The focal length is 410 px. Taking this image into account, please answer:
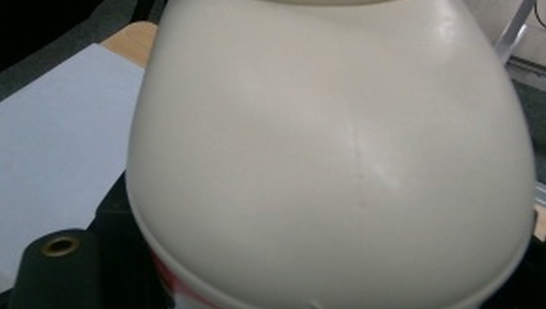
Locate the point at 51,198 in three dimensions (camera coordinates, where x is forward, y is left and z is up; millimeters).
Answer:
(364, 201, -40)

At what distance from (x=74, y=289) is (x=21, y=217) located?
350mm

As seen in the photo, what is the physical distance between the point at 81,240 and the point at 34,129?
0.407 meters

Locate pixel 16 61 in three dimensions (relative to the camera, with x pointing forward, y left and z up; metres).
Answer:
(1.277, 0.832, 0.301)

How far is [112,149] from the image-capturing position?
40.0 cm

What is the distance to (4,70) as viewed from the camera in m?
1.271

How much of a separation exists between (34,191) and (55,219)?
4.1 centimetres

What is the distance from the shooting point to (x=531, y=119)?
51.06 inches

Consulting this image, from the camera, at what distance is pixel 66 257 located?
6.7 centimetres

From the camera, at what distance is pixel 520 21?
1412 millimetres

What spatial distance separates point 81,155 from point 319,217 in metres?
0.390

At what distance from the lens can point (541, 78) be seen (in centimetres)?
141.4

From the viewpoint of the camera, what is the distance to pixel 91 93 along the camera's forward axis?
0.448 meters

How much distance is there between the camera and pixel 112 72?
469 millimetres

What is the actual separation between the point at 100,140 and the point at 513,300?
1.303 ft

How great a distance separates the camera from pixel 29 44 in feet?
4.224

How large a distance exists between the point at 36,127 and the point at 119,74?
0.352 ft

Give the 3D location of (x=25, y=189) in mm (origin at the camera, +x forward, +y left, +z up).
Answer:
(370, 229, -32)
